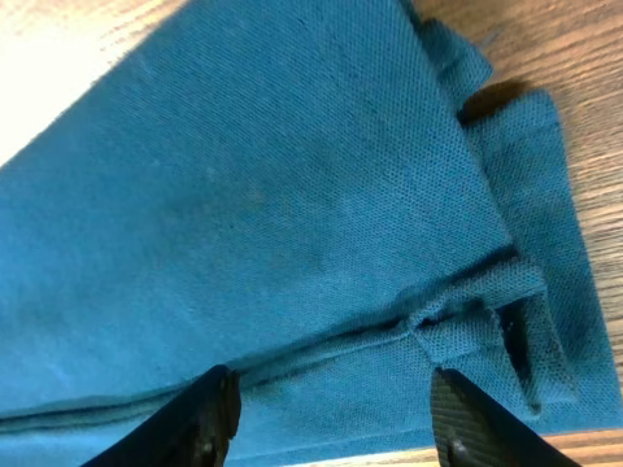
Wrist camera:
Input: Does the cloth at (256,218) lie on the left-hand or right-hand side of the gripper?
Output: left
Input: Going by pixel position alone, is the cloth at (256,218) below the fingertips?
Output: no
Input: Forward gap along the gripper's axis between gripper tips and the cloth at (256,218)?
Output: 60 mm
